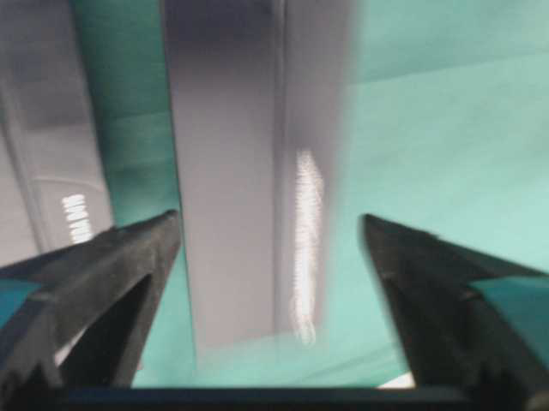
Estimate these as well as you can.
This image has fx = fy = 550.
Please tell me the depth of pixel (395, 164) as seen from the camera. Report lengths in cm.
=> 31.7
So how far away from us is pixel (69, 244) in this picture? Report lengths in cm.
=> 17.7
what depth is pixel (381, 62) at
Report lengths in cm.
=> 28.0
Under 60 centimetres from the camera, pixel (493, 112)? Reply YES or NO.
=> YES
